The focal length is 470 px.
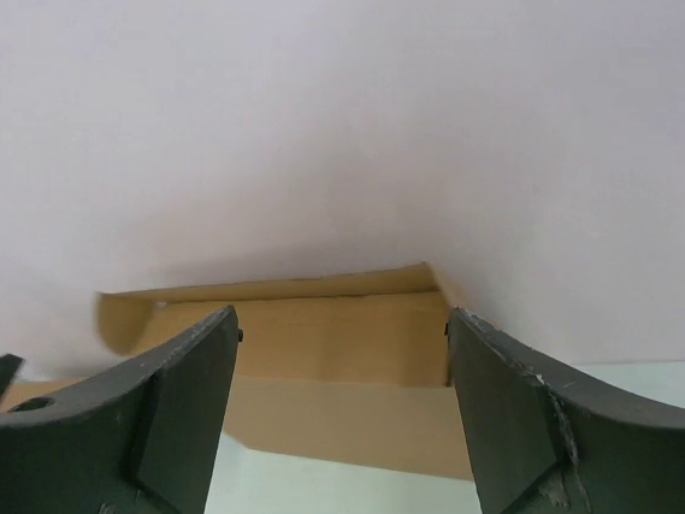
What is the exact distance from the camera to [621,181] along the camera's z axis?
0.806ft

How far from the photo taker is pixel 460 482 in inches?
14.47

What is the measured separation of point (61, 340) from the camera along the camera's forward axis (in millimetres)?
564

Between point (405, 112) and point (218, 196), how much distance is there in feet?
0.450

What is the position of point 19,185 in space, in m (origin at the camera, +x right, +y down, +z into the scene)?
(-0.228, -0.050, 0.331)

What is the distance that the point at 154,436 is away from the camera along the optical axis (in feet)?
0.280

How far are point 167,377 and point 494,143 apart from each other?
20.3 centimetres

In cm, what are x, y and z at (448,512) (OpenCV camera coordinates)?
(8.2, 19.8, 35.8)

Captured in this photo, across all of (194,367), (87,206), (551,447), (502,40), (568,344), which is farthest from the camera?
(568,344)

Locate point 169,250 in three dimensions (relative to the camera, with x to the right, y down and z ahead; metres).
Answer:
(-0.136, -0.005, 0.368)

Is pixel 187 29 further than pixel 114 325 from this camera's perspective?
No

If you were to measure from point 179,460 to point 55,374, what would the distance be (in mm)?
711

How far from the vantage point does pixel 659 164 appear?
23.4 cm

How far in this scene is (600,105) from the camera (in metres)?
0.214

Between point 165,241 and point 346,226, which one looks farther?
point 165,241

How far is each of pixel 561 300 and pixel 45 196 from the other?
37.9 cm

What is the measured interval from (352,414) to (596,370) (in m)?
0.211

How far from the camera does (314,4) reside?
0.652 feet

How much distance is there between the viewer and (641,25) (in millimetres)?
184

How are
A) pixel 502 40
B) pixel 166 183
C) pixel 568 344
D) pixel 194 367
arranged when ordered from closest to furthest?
pixel 194 367
pixel 502 40
pixel 166 183
pixel 568 344

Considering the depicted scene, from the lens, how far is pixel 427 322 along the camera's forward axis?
256 millimetres

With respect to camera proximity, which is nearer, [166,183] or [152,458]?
[152,458]

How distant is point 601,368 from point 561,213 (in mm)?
173
